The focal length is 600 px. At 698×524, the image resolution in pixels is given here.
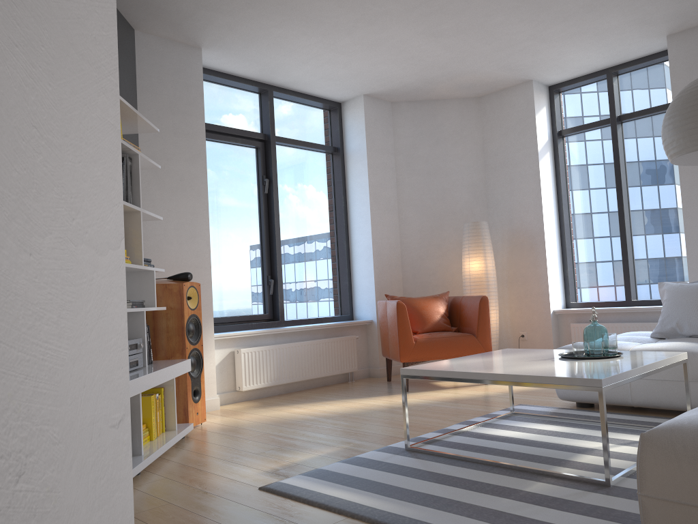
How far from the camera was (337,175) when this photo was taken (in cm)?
666

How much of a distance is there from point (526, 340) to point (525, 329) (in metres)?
0.11

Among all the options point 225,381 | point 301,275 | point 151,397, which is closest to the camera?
point 151,397

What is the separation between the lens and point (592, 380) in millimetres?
2507

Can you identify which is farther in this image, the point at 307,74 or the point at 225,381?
the point at 307,74

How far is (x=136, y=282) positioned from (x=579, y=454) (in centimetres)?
274

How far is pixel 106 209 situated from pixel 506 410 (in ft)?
13.4

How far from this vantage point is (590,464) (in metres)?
2.77

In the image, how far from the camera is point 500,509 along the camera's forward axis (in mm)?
2272

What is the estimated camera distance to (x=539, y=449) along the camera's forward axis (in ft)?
10.1

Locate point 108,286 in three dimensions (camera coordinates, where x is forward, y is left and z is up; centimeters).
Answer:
(37, 15, -2)

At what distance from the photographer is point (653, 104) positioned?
589cm

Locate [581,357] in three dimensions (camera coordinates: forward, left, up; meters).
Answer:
(3.18, -1.22, -0.50)

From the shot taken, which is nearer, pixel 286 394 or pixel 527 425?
pixel 527 425

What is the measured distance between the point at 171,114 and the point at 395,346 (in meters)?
2.70

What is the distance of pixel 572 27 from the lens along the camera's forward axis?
16.7 feet

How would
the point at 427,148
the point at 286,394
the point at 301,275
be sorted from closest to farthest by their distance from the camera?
the point at 286,394, the point at 301,275, the point at 427,148

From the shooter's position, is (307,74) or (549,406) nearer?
(549,406)

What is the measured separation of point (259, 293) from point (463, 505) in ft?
12.5

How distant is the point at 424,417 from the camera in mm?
4125

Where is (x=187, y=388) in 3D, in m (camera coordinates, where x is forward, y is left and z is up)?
(4.09, 1.09, -0.86)

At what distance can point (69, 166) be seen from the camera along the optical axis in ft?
1.07

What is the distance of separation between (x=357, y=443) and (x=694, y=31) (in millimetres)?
4557
